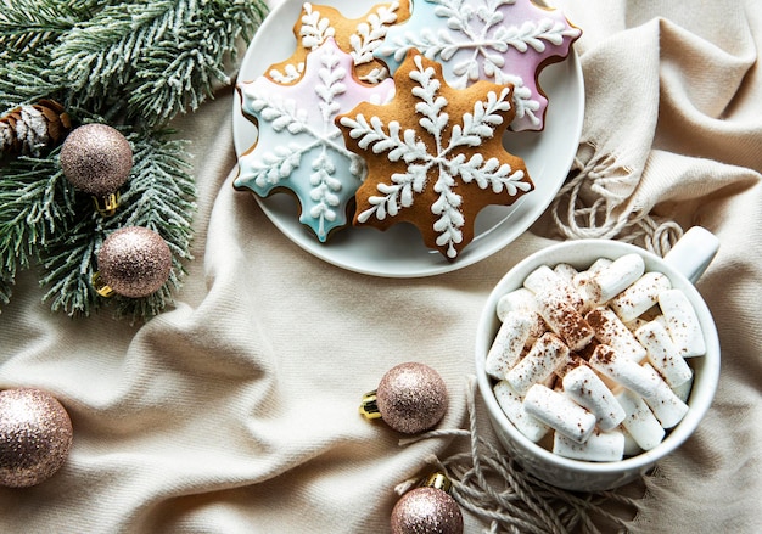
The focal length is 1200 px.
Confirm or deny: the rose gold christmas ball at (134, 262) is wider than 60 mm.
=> No.
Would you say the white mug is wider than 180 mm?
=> No.
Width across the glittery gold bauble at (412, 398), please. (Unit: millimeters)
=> 32
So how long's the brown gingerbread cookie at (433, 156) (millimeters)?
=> 97
